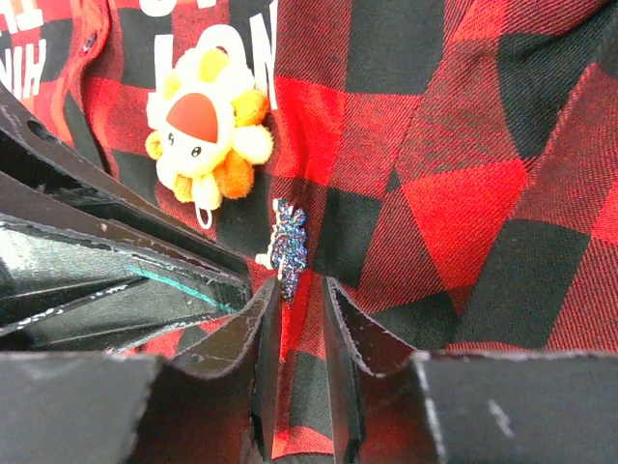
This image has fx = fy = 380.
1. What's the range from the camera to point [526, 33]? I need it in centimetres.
10.5
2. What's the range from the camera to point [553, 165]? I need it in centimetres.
10.1
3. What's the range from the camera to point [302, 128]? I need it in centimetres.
14.5
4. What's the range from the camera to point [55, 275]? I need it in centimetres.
10.1
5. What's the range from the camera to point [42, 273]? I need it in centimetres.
10.0
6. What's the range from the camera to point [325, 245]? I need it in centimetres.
15.4
